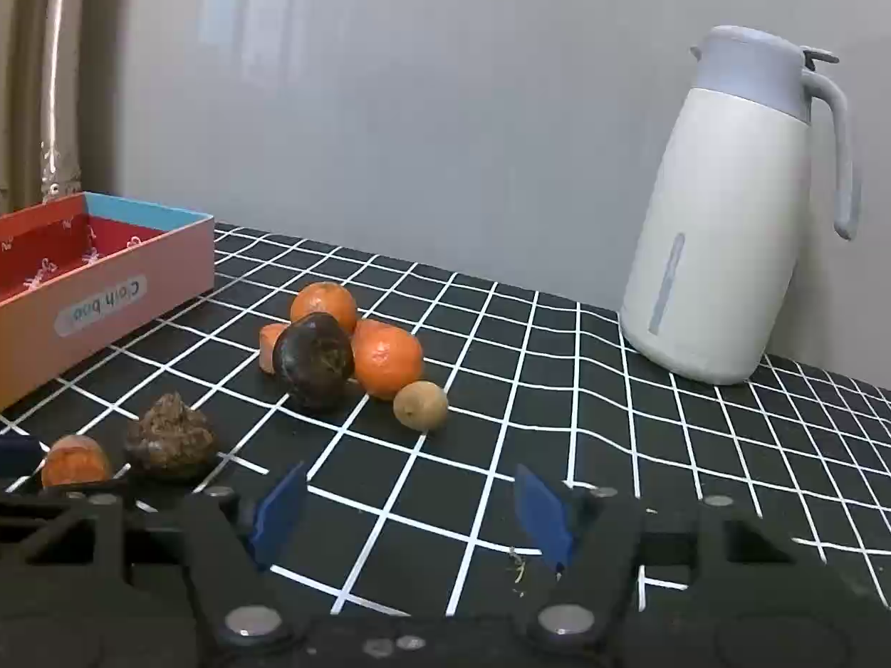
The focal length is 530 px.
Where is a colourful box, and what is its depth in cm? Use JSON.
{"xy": [73, 273], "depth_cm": 24.7}
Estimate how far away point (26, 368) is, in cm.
23.0
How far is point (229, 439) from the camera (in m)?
0.242
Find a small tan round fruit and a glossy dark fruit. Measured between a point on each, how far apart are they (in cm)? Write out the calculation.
Small tan round fruit: at (421, 404), depth ≈ 26.0 cm
Glossy dark fruit: at (315, 350), depth ≈ 27.0 cm
Difference across the image ≈ 6.1 cm
Depth difference = 27.0 − 26.0 = 1.0 cm
Straight-line distance = √(difference across the image² + depth difference²) = √(6.1² + 1.0²) = 6.2 cm
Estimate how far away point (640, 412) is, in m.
0.311
